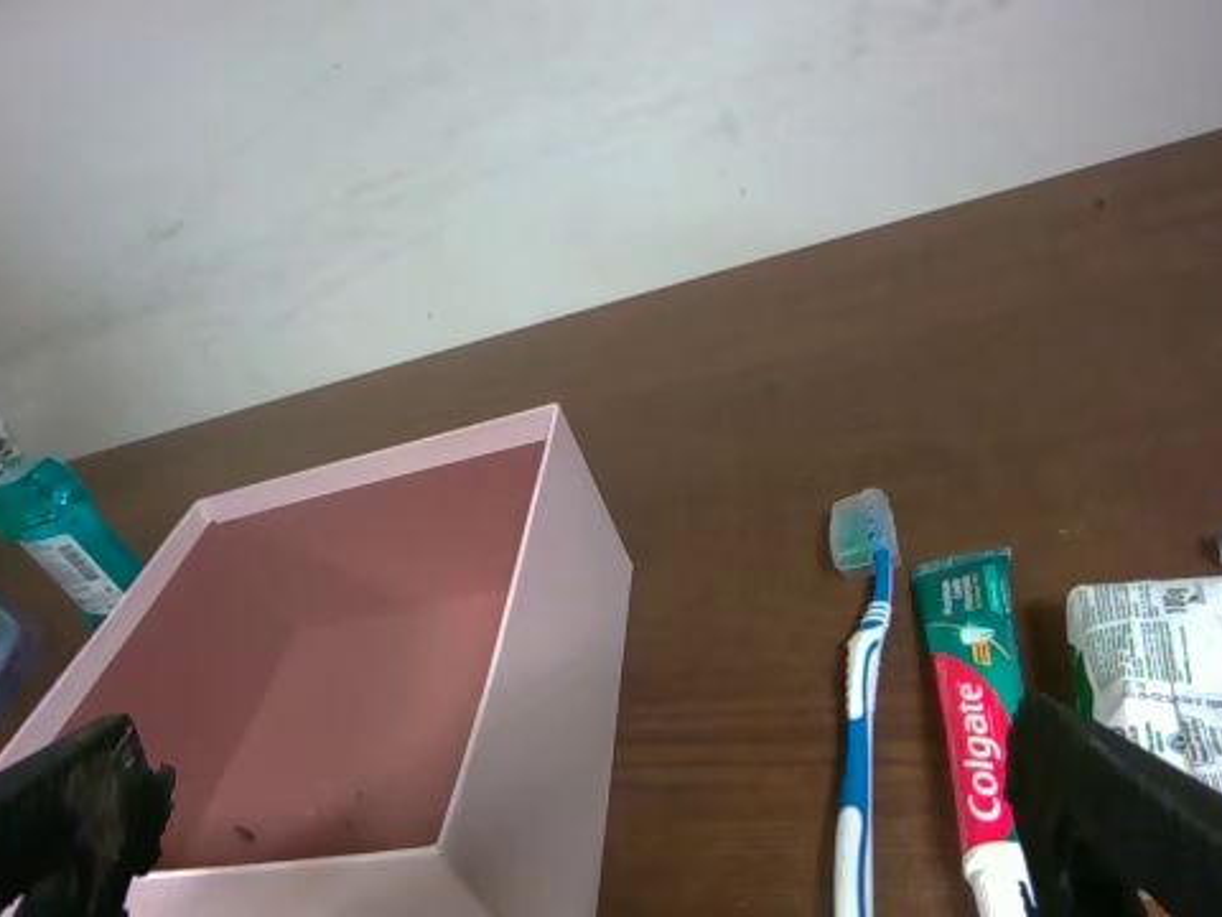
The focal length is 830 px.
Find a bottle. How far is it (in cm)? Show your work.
Position in the image: (31, 497)
Edges: (0, 534), (66, 467)
Size in the image = √((66 − 0)² + (534 − 467)²) = 94 px
Physical size ≈ 5.0 cm
Depth = focal length × physical size ÷ size in the image = 830 × 5.0 ÷ 94 = 44.1 cm
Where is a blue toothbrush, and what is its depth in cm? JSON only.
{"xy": [864, 523], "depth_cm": 32.7}
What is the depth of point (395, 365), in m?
0.72
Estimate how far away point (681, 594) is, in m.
0.36
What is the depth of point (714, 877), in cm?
24.9
